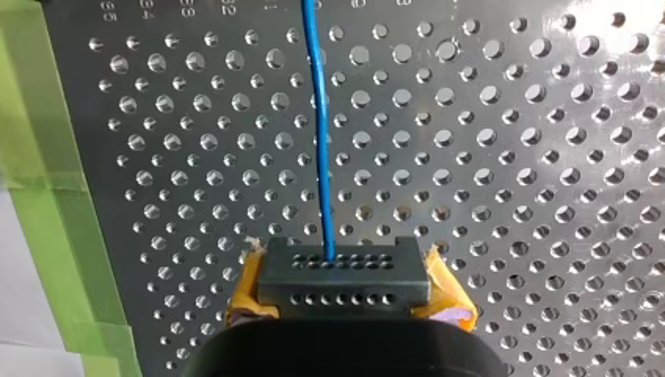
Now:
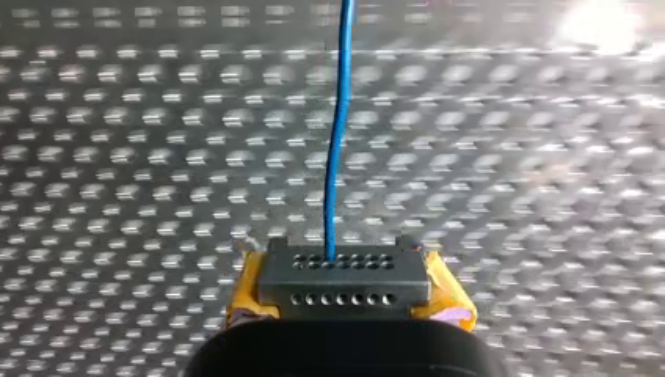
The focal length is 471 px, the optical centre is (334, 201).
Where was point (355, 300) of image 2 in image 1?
moved
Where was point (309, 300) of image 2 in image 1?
moved
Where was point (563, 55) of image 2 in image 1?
out of view
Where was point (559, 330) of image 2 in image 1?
out of view
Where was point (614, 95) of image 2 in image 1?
out of view
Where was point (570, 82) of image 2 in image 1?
out of view
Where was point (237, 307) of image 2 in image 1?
on the gripper
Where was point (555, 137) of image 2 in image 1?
out of view
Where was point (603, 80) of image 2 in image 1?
out of view
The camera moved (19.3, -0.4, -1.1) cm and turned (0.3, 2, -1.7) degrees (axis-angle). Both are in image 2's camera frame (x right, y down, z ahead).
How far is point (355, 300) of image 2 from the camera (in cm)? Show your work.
In image 1: it moved, so can't triangulate
Estimated depth ≈ 11.2 cm
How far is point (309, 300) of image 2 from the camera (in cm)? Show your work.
In image 1: it moved, so can't triangulate
Estimated depth ≈ 11.2 cm
